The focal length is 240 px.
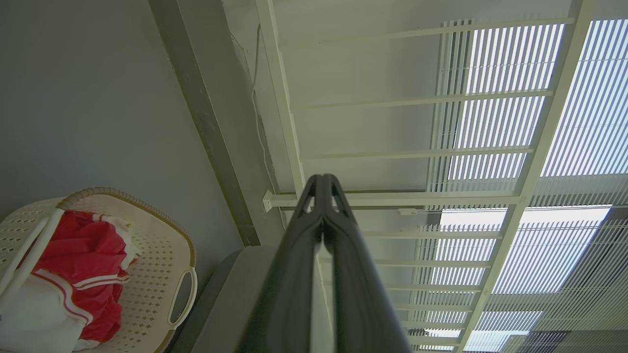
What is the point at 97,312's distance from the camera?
0.358 metres

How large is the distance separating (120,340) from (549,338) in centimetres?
230.9

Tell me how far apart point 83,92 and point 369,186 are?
102.3 cm

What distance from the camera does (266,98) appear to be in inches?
39.60

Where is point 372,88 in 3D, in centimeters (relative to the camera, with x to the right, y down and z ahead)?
(23.2, -32.0, 94.8)

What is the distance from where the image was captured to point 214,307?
59.5cm

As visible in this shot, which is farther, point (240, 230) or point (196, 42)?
point (240, 230)

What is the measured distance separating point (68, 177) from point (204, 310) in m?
0.428

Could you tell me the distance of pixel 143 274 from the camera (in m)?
0.473

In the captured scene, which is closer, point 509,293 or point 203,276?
point 203,276

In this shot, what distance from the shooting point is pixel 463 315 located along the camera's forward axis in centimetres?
135.5

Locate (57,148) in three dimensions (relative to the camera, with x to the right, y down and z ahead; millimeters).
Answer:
(-428, -34, 379)

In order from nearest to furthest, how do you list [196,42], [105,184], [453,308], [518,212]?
[105,184] → [196,42] → [518,212] → [453,308]

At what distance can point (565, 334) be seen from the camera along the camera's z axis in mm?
1415

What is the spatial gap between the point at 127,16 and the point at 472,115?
1.033 m

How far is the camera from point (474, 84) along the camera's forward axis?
2.583 ft

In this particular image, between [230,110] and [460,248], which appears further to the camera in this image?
[460,248]

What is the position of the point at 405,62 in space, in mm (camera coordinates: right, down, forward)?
(339, -394, 876)

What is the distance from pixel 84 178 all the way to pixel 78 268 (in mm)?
172

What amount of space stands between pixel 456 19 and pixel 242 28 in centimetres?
71.4

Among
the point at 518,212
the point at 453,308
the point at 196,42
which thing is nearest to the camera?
the point at 196,42

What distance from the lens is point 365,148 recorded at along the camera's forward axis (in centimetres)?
107.6

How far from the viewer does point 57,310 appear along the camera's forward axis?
0.306 metres
